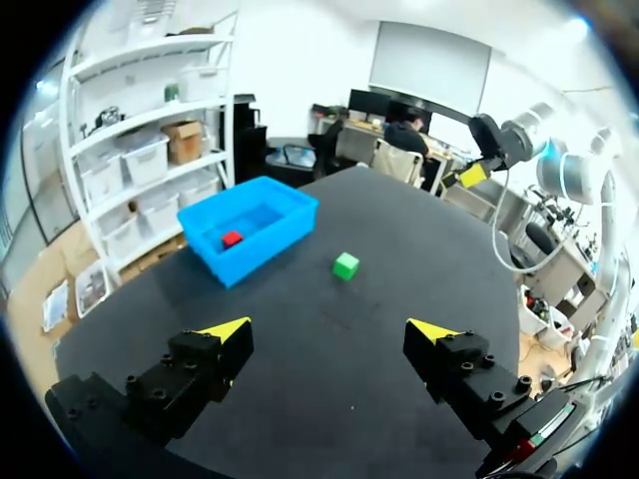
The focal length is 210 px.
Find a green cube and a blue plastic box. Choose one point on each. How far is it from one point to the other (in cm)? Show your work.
Green cube: at (344, 268), depth ≈ 34.3 cm
Blue plastic box: at (272, 214), depth ≈ 46.7 cm
Difference across the image ≈ 19.1 cm
Depth difference = 46.7 − 34.3 = 12.4 cm
Straight-line distance = √(difference across the image² + depth difference²) = √(19.1² + 12.4²) = 22.8 cm
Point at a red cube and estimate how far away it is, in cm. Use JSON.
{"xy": [232, 239], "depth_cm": 34.2}
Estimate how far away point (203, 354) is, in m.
0.062
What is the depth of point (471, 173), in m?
0.246
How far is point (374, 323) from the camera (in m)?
0.295
